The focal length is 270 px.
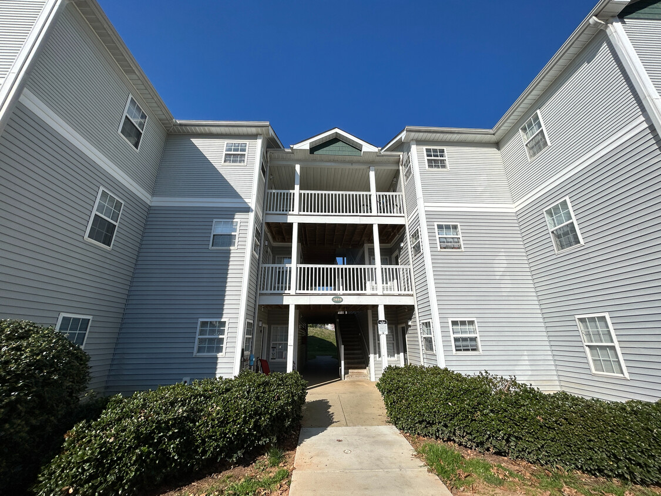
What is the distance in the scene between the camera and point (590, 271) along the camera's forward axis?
7078mm

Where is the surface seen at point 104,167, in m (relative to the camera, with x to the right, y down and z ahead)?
(-6.14, -2.20, 7.35)

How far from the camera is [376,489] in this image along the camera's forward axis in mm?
3764

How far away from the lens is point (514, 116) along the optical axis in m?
9.70

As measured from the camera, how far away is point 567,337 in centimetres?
775

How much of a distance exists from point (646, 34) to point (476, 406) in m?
9.52

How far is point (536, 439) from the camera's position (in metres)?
4.42

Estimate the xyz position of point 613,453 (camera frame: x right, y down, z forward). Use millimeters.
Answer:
(4119, 2995, 3926)

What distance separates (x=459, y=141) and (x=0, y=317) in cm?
1380

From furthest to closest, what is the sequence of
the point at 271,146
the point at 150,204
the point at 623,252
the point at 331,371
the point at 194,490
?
1. the point at 331,371
2. the point at 271,146
3. the point at 150,204
4. the point at 623,252
5. the point at 194,490

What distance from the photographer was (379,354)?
455 inches

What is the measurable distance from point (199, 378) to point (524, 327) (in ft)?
33.1

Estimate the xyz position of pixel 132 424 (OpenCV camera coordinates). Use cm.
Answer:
(-282, 250, 384)

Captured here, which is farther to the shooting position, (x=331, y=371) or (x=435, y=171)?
(x=331, y=371)

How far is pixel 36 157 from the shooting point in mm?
5652

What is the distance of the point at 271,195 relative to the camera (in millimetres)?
11414

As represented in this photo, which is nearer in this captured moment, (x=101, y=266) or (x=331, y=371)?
(x=101, y=266)

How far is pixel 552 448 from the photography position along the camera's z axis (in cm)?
428

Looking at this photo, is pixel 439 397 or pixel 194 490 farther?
pixel 439 397

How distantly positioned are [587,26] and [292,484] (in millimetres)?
11937

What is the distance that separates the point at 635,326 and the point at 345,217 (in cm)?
848

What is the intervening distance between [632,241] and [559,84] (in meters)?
5.26

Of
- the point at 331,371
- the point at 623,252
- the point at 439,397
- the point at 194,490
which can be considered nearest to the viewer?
the point at 194,490
